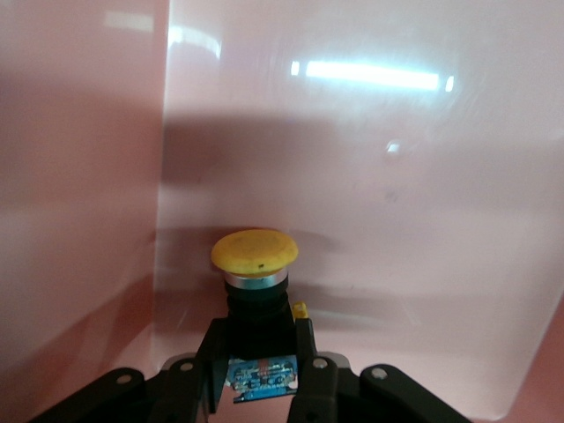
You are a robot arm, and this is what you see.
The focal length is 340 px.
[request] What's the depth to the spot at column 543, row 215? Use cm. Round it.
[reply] 17
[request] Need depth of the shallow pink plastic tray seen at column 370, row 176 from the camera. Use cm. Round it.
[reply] 16
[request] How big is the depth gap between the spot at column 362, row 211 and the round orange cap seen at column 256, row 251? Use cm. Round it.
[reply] 3
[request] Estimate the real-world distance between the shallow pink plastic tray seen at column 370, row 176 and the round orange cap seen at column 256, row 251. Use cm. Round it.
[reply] 7
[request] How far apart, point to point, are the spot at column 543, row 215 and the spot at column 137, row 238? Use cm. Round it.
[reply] 20
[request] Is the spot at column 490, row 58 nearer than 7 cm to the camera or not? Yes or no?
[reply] no
